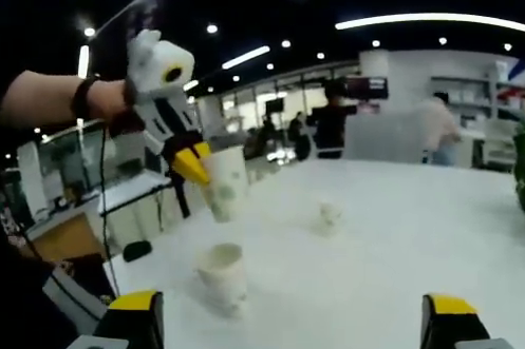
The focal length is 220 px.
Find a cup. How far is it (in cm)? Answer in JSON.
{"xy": [226, 193], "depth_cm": 25.6}
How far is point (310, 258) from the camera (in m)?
0.445
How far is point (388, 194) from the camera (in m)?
0.698
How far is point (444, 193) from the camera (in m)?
0.637
